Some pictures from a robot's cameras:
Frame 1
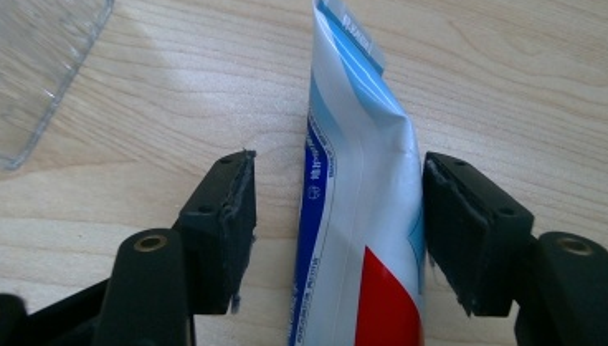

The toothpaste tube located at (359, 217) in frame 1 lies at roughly 0.09m from the camera.
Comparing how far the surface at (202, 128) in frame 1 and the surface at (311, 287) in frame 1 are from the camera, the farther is the surface at (202, 128) in frame 1.
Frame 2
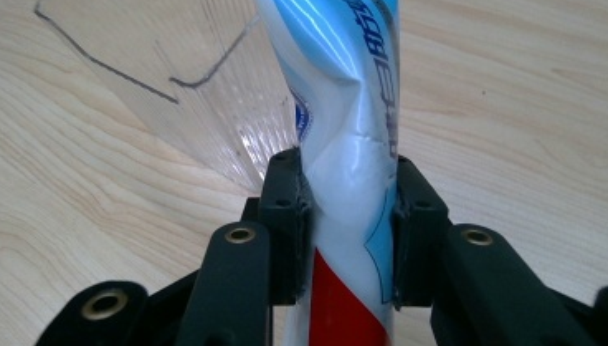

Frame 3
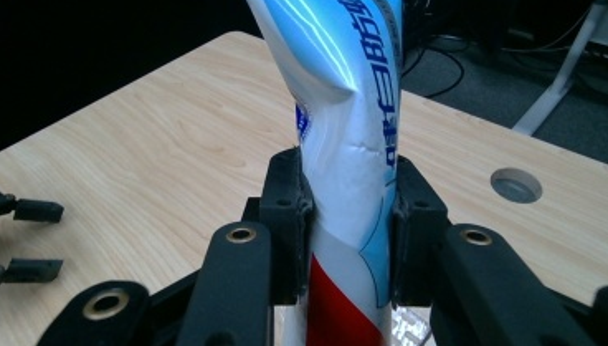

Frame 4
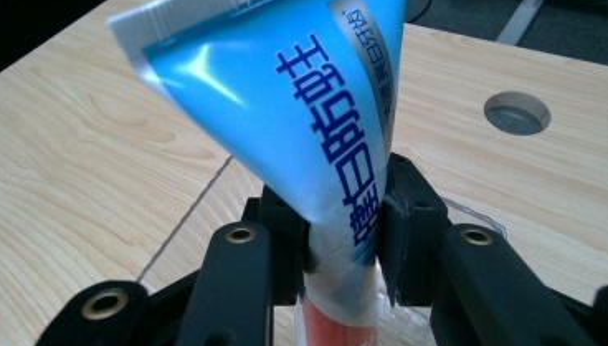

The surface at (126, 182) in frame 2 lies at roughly 0.24m from the camera.
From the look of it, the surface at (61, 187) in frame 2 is 0.25m from the camera.
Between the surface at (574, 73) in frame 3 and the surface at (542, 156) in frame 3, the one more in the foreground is the surface at (542, 156) in frame 3.
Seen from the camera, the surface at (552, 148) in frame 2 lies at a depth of 0.22m.
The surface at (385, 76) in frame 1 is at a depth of 0.14m.
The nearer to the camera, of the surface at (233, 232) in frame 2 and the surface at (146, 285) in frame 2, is the surface at (233, 232) in frame 2.
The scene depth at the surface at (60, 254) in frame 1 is 0.12m.
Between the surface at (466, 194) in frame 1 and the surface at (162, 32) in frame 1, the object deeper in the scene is the surface at (162, 32) in frame 1.
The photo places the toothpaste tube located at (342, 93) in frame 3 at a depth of 0.07m.
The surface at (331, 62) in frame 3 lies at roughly 0.07m from the camera.
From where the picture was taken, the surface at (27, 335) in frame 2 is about 0.20m away.
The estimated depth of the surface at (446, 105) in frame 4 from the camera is 0.31m.
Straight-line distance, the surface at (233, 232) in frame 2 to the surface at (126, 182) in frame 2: 0.20m.
